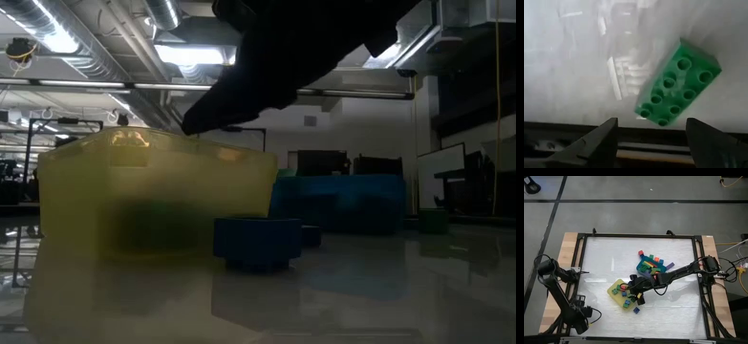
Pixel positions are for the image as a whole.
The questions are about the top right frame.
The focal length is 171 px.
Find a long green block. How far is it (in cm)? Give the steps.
Location: (677, 90)
Opposite edges: (658, 72), (694, 99)
Apparent size = sqrt((694 - 658)**2 + (99 - 72)**2) = 45 px
Physical size ~ 3.4 cm
Depth = focal length * physical size / apparent size = 171 * 3.4 / 45 = 12.9 cm
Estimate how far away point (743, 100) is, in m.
0.14
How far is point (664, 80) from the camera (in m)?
0.12
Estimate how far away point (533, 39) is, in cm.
14.6
